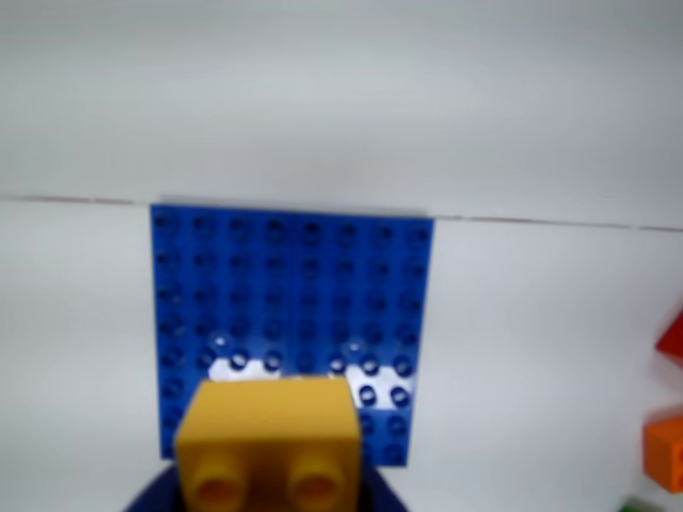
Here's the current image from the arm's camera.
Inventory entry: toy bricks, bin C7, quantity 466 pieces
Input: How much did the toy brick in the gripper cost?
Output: The photo can't tell me what the brick cost.
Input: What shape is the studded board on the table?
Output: Square
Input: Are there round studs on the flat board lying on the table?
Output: Yes, there are.
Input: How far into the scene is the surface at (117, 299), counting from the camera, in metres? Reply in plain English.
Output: Estimated at 0.366 metres.
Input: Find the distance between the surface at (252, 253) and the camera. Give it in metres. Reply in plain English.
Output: Roughly 0.357 metres from the viewpoint.
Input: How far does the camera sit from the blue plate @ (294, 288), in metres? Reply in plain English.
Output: I'd estimate 0.360 metres.
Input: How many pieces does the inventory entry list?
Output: 466 pieces
